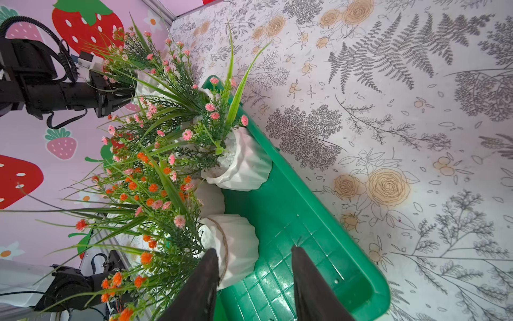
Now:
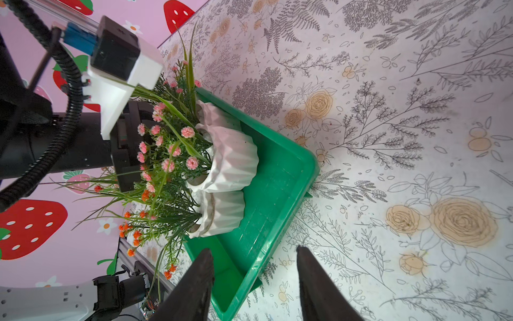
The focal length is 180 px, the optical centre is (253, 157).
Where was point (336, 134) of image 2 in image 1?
[404, 237]
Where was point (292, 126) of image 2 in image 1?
[343, 196]
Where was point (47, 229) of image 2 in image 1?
[16, 191]
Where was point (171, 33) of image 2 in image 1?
[204, 4]
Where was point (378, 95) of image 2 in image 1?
[483, 218]
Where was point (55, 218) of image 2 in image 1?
[28, 181]
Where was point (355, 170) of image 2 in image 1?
[422, 298]
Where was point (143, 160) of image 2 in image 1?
moved
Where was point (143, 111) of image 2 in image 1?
moved
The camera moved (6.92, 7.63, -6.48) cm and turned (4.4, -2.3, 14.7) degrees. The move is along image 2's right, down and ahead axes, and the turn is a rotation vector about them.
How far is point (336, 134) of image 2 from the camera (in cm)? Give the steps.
Match in image 1: (404, 237)
Lens distortion: small, but non-square pixels can throw off triangulation
Depth ≈ 23.8 cm
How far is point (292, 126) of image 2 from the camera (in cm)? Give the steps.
Match in image 1: (343, 196)
Lens distortion: small
Without the rotation = (343, 196) rotated by (-4.4, 2.3, -14.7) degrees = (363, 185)
Disparity in x = 363 - 292 = 71 px
Pixels from centre = 363 - 253 = 110 px
Depth = (focal length × move right - pixels from centre × move ahead) / disparity = (180 × 6.92 - 110 × (-6.48)) / 71 = (1245.6 - (-712.8)) / 71 = 1958.4 / 71 = 27.6 cm
